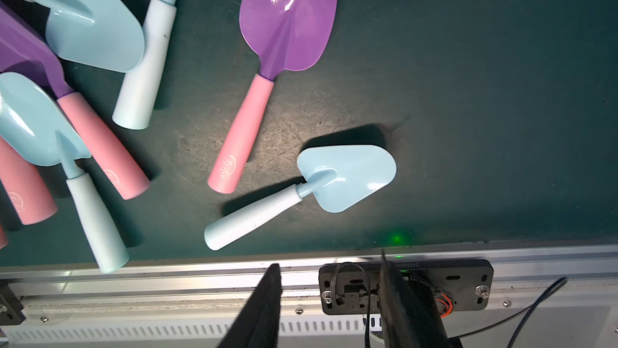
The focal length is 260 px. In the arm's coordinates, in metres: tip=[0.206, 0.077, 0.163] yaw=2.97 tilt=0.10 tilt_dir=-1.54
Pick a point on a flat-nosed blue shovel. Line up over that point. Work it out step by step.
Flat-nosed blue shovel: at (345, 172)
Spot straight below the gripper: (331, 129)
Gap right in the picture ≈ 0.014 m
Gap up in the picture ≈ -0.035 m
Picture right, in the arm's axes = (cos(yaw), sin(yaw)) = (cos(2.97), sin(2.97)) = (-0.985, 0.171)
Picture up, in the arm's axes = (-sin(yaw), cos(yaw)) = (-0.171, -0.985)
Move = gap right × picture right + gap up × picture up = 0.014 × (-0.985, 0.171) + (-0.035) × (-0.171, -0.985) = (-0.008, 0.037) m
New position = tip + move = (0.206, 0.077) + (-0.008, 0.037) = (0.198, 0.114) m
Distance to move = √((-0.008)² + 0.037²) = 0.038 m
Lined up to begin with (within 0.02 m)? 0.038 ≥ 0.02, so no
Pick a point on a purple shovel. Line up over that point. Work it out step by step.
Purple shovel: at (289, 0)
Spot straight below the gripper: (331, 129)
Gap right in the picture ≈ -0.034 m
Gap up in the picture ≈ 0.102 m
Picture right, in the arm's axes = (cos(yaw), sin(yaw)) = (cos(2.97), sin(2.97)) = (-0.985, 0.171)
Picture up, in the arm's axes = (-sin(yaw), cos(yaw)) = (-0.171, -0.985)
Move = gap right × picture right + gap up × picture up = -0.034 × (-0.985, 0.171) + 0.102 × (-0.171, -0.985) = (0.016, -0.106) m
New position = tip + move = (0.206, 0.077) + (0.016, -0.106) = (0.222, -0.029) m
Distance to move = √(0.016² + (-0.106)²) = 0.107 m
Lined up to begin with (within 0.02 m)? 0.107 ≥ 0.02, so no
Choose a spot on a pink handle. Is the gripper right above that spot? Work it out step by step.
Pink handle: at (228, 169)
Spot straight below the gripper: (331, 129)
Gap right in the picture ≈ -0.089 m
Gap up in the picture ≈ -0.025 m
Picture right, in the arm's axes = (cos(yaw), sin(yaw)) = (cos(2.97), sin(2.97)) = (-0.985, 0.171)
Picture up, in the arm's axes = (-sin(yaw), cos(yaw)) = (-0.171, -0.985)
Move = gap right × picture right + gap up × picture up = -0.089 × (-0.985, 0.171) + (-0.025) × (-0.171, -0.985) = (0.092, 0.009) m
New position = tip + move = (0.206, 0.077) + (0.092, 0.009) = (0.298, 0.086) m
Distance to move = √(0.092² + 0.009²) = 0.092 m
Lined up (within 0.02 m)? 0.092 ≥ 0.02, so no
